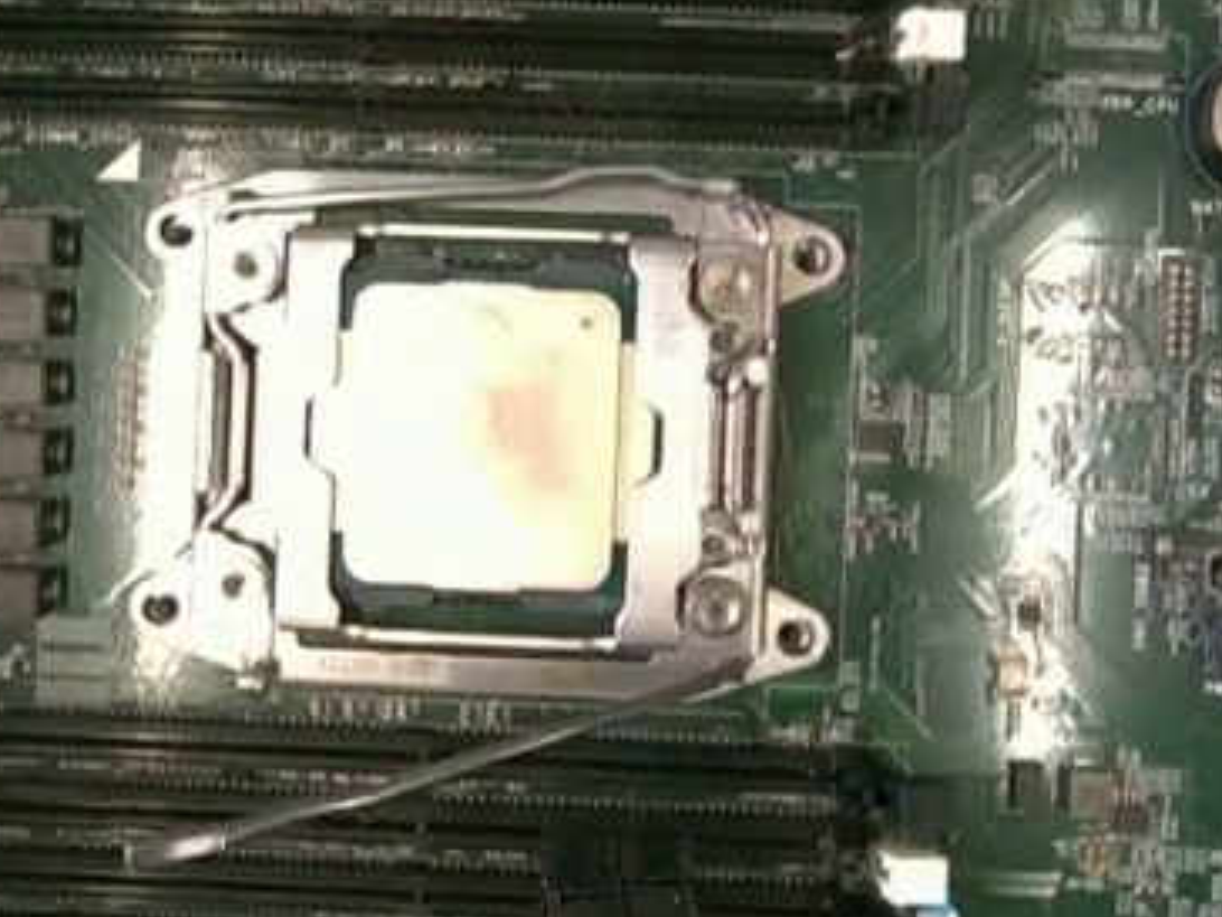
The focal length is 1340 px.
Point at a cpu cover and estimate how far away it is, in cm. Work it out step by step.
Position in the image: (736, 401)
Opposite edges: (465, 693), (487, 176)
Size in pixels = √((487 - 465)² + (693 - 176)²) = 517 px
True size ≈ 7.5 cm
Depth = focal length · true size / size in pixels = 1340 · 7.5 / 517 = 19.4 cm
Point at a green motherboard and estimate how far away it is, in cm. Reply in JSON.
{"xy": [1079, 401], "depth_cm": 19.6}
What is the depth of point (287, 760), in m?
0.196
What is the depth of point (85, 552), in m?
0.198
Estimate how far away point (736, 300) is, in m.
0.190
